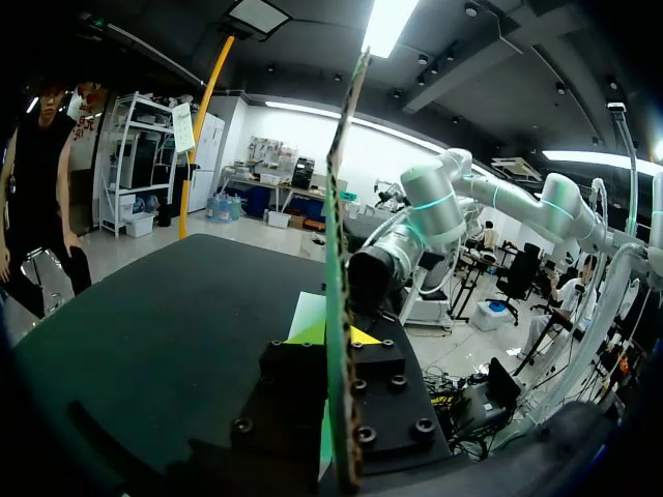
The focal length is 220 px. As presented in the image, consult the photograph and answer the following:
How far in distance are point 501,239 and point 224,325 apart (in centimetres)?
654.6

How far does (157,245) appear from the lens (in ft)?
6.516

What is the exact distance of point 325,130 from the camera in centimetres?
452.2

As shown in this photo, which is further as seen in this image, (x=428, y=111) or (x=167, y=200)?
(x=428, y=111)

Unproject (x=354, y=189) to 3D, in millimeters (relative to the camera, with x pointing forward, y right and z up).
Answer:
(4742, 473, 1169)

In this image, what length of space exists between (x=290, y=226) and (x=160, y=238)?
2515 millimetres

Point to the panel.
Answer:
[337,207]

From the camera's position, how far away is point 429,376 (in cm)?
118.6

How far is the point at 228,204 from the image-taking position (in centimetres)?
339.8

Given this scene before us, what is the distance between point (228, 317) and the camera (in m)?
0.350

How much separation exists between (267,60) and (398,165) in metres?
3.746

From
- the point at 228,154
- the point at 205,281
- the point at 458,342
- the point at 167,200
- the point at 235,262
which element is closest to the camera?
the point at 205,281

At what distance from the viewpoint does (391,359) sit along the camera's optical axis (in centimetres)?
7.0

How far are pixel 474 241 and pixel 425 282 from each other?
3.251 metres

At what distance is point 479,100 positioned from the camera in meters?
2.685

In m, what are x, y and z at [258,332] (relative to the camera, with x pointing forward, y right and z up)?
(0.339, -0.129, -0.156)

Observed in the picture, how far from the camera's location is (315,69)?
136.70 inches

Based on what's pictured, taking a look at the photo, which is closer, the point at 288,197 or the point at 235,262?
the point at 235,262
